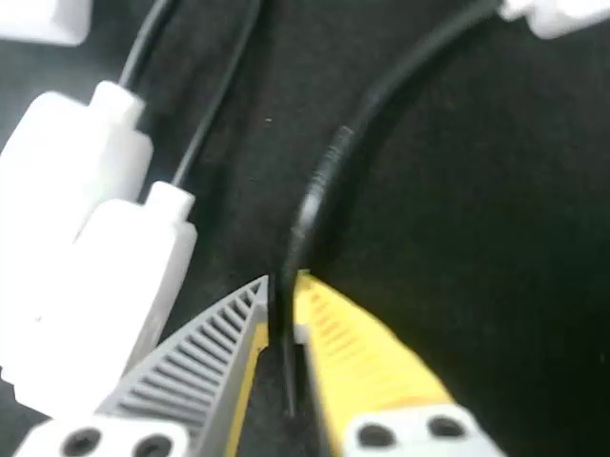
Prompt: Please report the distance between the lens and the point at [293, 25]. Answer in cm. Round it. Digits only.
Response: 12

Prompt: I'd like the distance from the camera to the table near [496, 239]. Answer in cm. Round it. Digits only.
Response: 12

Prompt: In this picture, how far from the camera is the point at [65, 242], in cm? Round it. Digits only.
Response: 10

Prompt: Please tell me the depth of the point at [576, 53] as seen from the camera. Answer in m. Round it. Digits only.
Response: 0.12

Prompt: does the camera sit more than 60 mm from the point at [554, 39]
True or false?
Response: true

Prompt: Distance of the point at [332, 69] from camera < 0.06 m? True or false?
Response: false

